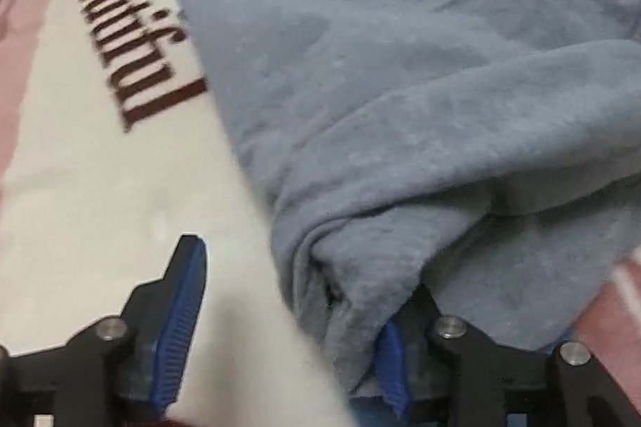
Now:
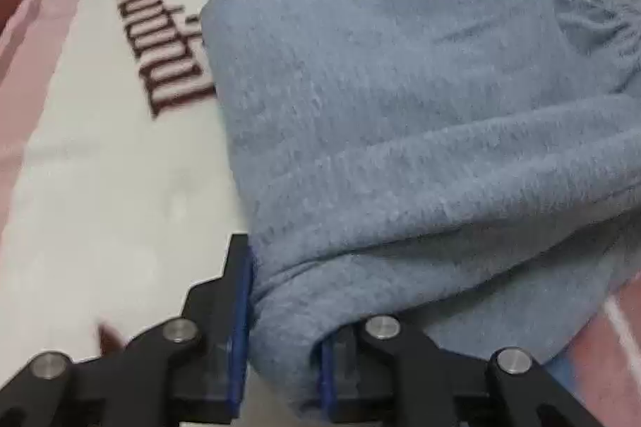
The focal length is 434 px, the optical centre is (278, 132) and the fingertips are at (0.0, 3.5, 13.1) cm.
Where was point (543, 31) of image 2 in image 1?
out of view
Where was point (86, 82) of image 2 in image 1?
[57, 99]
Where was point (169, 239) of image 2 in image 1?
[153, 261]
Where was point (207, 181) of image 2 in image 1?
[188, 194]
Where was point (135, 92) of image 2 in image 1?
[106, 104]
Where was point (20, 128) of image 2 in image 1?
out of view
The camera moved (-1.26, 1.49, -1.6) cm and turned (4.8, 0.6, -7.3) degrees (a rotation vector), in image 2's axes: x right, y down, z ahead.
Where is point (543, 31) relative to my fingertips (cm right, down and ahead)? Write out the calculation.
In image 1: out of view, so can't triangulate
Depth by eye: about 20.2 cm
Right of the camera: about 14.6 cm
Down from the camera: about -5.6 cm
Offset = (right, down, depth) - fingertips = (14.6, -5.6, 20.2) - (0.0, 3.5, 13.1) = (14.6, -9.1, 7.1) cm
Between the fingers? no
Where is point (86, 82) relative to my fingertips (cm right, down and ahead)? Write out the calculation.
In image 1: (57, 99)
Lens distortion: too large to triangulate
Depth by eye: about 25.4 cm
Right of the camera: about -12.1 cm
Down from the camera: about -3.2 cm
Offset = (right, down, depth) - fingertips = (-12.1, -3.2, 25.4) - (0.0, 3.5, 13.1) = (-12.1, -6.7, 12.3) cm
Between the fingers? no
